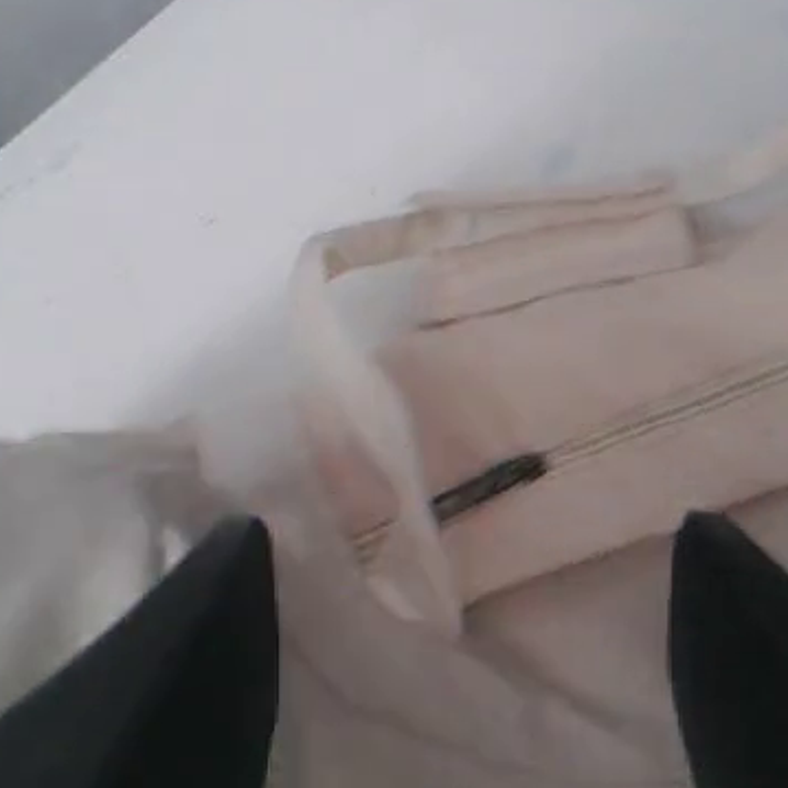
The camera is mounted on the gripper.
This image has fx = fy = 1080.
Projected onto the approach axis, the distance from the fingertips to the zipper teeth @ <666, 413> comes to 24.2 cm.
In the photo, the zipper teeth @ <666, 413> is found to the right of the gripper.
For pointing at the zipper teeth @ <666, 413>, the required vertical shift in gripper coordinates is down.
